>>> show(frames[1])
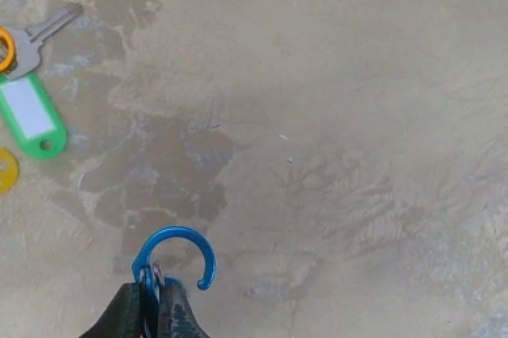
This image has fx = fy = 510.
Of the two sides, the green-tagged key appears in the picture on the left.
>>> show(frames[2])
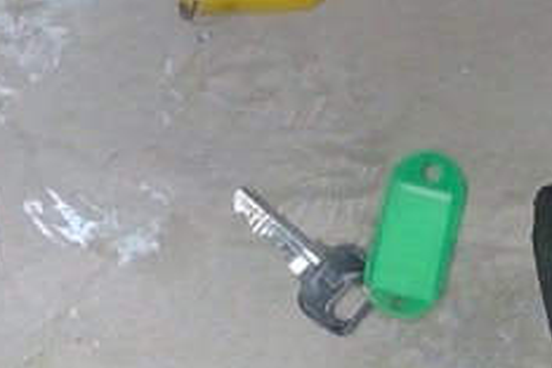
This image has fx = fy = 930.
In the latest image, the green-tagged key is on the right.
